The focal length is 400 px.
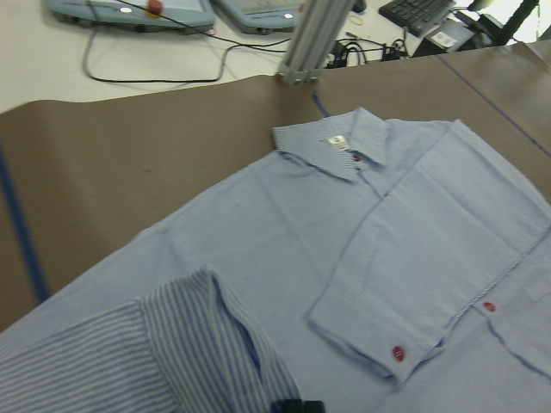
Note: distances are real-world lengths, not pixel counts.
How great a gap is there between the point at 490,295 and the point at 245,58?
1.989 feet

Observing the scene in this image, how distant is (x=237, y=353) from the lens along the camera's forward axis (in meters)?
0.220

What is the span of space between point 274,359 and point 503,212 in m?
0.479

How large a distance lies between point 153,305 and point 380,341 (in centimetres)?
21.4

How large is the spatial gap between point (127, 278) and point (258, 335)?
16.4 centimetres

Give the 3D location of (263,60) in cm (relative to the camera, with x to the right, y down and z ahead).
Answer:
(-2.5, -30.1, 81.4)

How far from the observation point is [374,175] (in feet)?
1.717

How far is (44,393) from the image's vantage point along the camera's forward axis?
0.852 feet

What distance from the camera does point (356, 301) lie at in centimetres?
39.0

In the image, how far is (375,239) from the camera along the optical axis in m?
0.450

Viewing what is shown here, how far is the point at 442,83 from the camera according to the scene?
76.4 cm

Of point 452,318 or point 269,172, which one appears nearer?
point 452,318

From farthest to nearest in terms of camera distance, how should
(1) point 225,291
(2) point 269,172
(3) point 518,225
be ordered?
(3) point 518,225 > (2) point 269,172 > (1) point 225,291

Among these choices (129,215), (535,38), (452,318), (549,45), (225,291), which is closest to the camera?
(225,291)

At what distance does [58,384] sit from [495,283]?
0.443 m

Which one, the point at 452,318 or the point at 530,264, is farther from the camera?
the point at 530,264

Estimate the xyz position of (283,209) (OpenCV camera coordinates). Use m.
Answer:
(0.008, 0.001, 0.437)

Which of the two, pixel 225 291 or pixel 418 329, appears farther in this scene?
pixel 418 329

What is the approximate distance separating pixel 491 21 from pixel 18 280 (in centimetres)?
139.0

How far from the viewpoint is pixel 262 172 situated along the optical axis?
1.518ft

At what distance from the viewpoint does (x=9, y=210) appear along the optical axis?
1.115 ft

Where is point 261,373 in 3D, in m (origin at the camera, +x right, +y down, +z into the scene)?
(-0.008, 0.086, 0.210)

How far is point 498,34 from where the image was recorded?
1186mm
